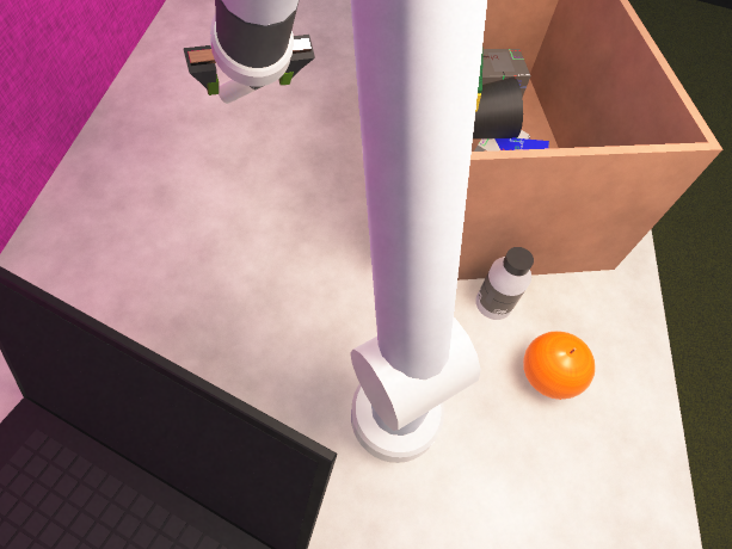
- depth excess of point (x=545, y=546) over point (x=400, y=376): 0.12 meters
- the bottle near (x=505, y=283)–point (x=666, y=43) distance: 2.33 meters
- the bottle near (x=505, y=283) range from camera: 0.56 meters
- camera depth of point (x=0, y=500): 0.48 meters
